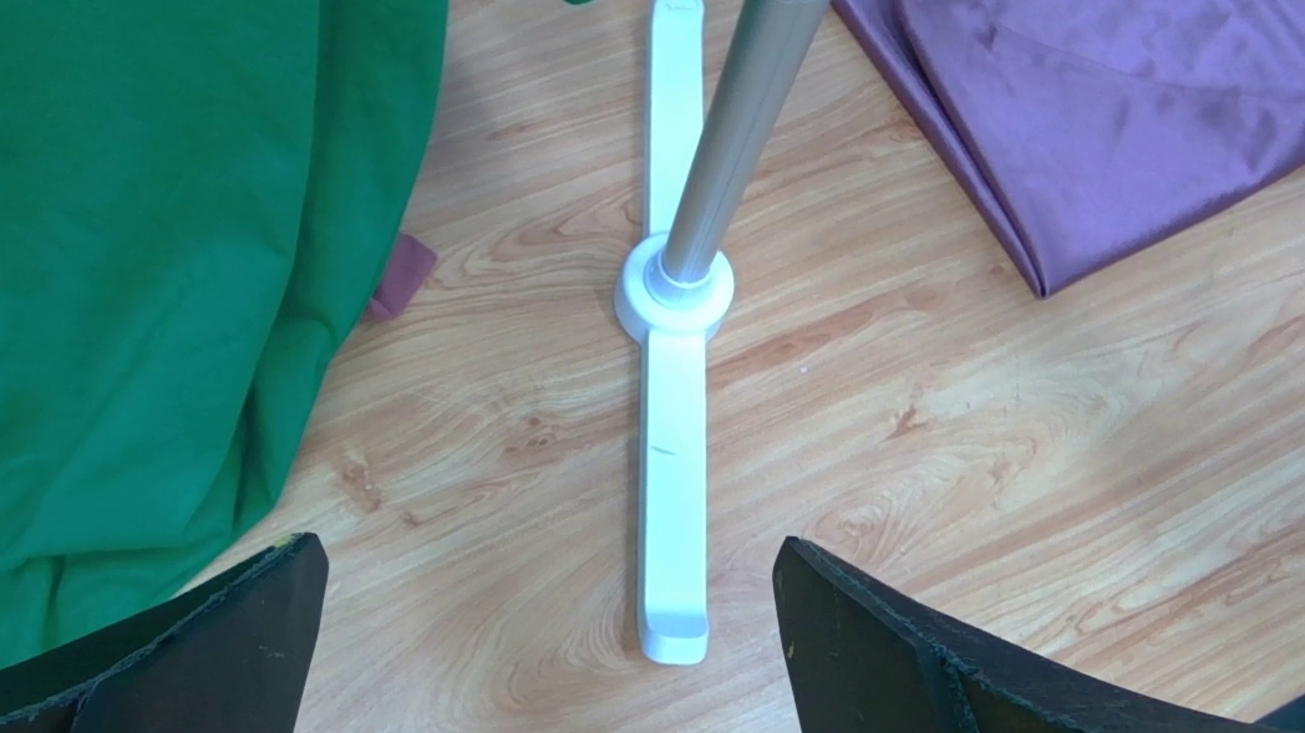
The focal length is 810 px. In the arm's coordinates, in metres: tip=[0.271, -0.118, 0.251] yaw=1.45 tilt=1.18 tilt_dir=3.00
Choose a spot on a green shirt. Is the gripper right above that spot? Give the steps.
Green shirt: pixel (26, 280)
Where the gripper would land: (526, 651)
Offset right in the image ≈ -0.185 m
Offset up in the image ≈ 0.118 m
Image right, in the arm's axes = (cos(yaw), sin(yaw)) = (cos(1.45), sin(1.45)) = (0.121, 0.993)
Image up, in the arm's axes = (-sin(yaw), cos(yaw)) = (-0.993, 0.121)
Move = offset right × image right + offset up × image up = -0.185 × (0.121, 0.993) + 0.118 × (-0.993, 0.121) = (-0.140, -0.169) m
New position = tip + move = (0.271, -0.118) + (-0.140, -0.169) = (0.131, -0.287) m
Distance to move = √((-0.140)² + (-0.169)²) = 0.219 m
Lined up (within 0.02 m)? 0.219 ≥ 0.02, so no
